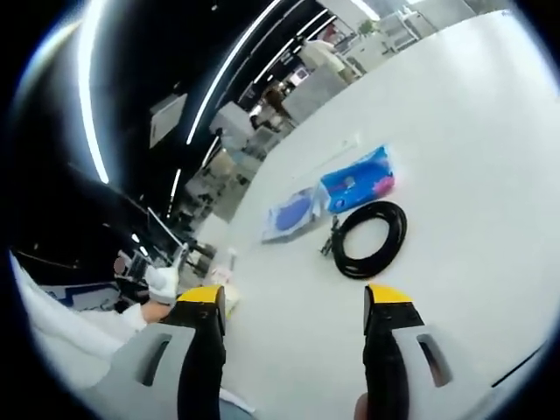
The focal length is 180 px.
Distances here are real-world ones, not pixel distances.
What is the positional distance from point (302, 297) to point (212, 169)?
17.533ft

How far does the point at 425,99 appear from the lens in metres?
0.262

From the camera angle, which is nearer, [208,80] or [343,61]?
[343,61]

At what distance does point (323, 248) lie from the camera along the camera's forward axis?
261mm

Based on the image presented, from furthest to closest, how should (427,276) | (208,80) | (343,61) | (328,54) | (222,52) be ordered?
(208,80) > (222,52) > (343,61) > (328,54) > (427,276)

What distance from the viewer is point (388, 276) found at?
0.553 ft

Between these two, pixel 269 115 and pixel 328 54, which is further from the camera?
pixel 269 115

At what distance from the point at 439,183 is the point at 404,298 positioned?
17.0cm

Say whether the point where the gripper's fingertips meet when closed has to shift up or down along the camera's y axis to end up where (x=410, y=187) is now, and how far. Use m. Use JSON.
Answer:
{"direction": "up", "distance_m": 0.078}

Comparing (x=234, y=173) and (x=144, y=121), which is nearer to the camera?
(x=144, y=121)

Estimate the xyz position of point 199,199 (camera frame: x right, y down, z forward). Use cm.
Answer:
(-272.8, -16.5, 511.3)

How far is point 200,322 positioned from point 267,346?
23.6 cm

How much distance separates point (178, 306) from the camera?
74 millimetres

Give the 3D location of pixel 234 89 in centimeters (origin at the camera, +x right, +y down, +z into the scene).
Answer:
(-168.4, -348.6, 465.5)

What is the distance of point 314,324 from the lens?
20.2cm

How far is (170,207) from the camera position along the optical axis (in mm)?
4750

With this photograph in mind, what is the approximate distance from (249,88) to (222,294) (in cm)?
388.9

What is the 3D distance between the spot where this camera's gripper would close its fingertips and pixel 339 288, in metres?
0.111

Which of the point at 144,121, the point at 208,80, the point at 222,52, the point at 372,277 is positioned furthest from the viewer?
the point at 208,80

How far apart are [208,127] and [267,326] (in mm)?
5516

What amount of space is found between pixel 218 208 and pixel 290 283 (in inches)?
206.14

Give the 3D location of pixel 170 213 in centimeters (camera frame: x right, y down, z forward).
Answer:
(-362.7, 28.5, 473.2)

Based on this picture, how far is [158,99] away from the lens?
2291 mm

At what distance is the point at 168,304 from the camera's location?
28.9 centimetres

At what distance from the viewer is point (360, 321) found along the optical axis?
0.522ft

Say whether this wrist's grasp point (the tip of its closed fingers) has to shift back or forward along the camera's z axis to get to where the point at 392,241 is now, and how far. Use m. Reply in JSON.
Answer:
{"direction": "forward", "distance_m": 0.054}

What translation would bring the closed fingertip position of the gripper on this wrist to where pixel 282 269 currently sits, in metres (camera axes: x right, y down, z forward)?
(-0.027, 0.067, 0.209)
